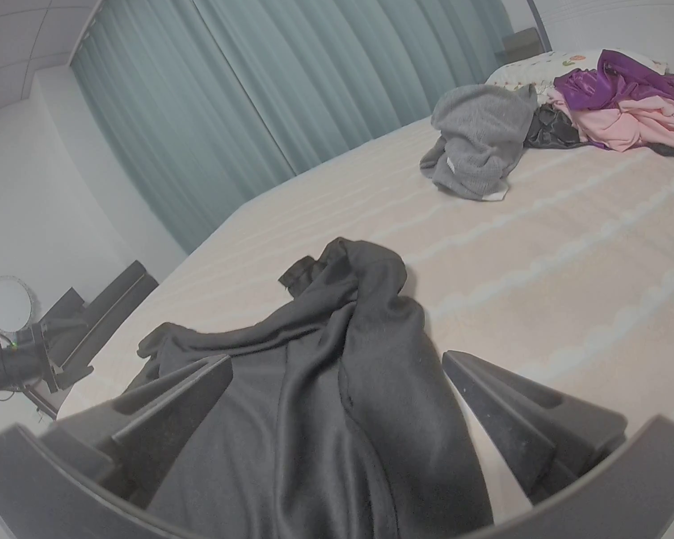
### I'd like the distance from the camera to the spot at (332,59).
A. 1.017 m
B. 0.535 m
A.

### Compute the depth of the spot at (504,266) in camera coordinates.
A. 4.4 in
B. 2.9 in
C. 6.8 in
C.

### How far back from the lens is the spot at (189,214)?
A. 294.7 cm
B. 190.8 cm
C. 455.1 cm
B.

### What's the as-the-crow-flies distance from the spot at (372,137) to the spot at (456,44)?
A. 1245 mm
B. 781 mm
B.

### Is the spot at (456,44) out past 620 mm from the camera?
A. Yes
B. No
A.

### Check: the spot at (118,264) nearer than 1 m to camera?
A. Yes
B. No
B.

